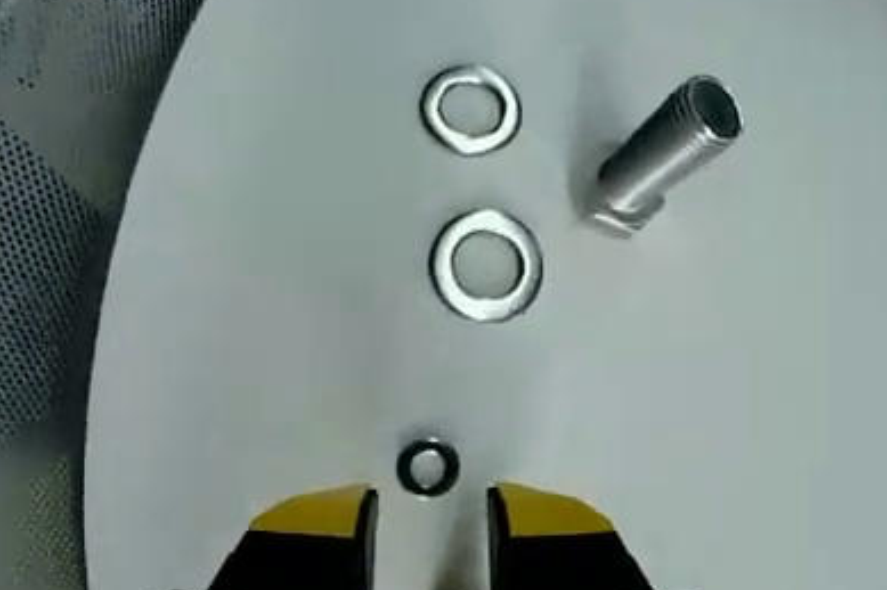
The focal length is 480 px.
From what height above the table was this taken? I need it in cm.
15.0 cm.
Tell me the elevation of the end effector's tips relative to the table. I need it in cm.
1.5 cm.
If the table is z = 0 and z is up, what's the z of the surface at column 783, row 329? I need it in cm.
0.0 cm.
